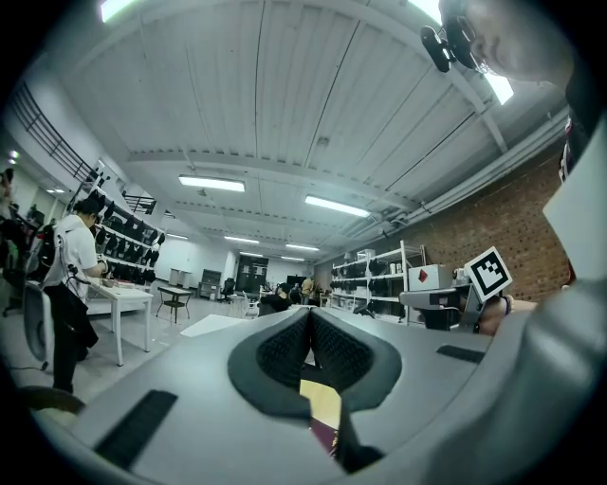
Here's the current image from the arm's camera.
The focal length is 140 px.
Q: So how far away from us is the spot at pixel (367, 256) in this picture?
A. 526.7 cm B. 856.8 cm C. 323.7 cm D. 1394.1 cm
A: C
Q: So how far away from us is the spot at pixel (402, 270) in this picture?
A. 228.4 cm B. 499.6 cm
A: A
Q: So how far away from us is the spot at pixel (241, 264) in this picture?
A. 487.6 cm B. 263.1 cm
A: A
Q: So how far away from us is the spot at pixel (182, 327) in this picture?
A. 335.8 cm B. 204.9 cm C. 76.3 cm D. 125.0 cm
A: B
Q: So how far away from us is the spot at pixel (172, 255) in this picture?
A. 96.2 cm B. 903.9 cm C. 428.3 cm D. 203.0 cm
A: C
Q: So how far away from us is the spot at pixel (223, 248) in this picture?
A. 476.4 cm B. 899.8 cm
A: A
